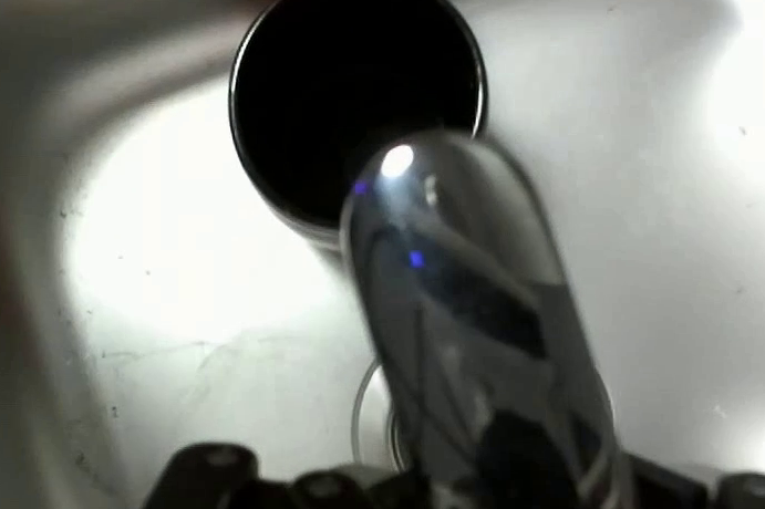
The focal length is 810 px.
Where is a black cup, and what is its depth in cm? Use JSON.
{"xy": [355, 90], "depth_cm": 27.9}
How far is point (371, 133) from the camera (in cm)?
28.0
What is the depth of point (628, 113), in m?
0.37
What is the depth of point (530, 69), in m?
0.37
